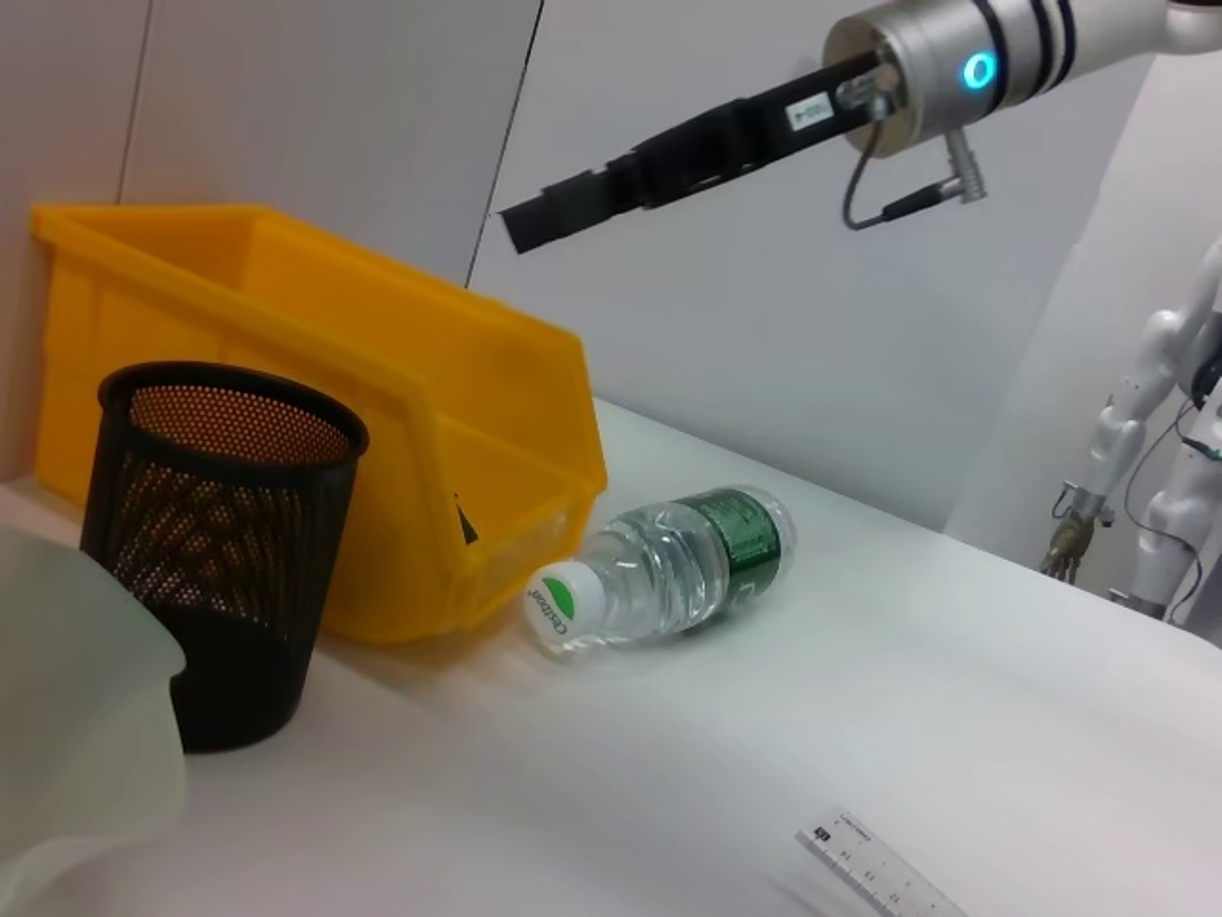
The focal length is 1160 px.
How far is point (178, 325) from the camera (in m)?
0.448
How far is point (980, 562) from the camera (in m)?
0.803
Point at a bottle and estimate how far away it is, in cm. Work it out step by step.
Position in the image: (684, 562)
Edge pixels: (641, 508), (678, 630)
Apparent size = sqrt((678 - 641)^2 + (630 - 508)^2) = 127 px
Real size: about 5.9 cm
Depth = focal length * real size / apparent size = 1160 * 5.9 / 127 = 53.9 cm
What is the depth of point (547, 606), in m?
0.489
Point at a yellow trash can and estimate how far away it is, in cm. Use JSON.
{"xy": [468, 390], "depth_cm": 55.1}
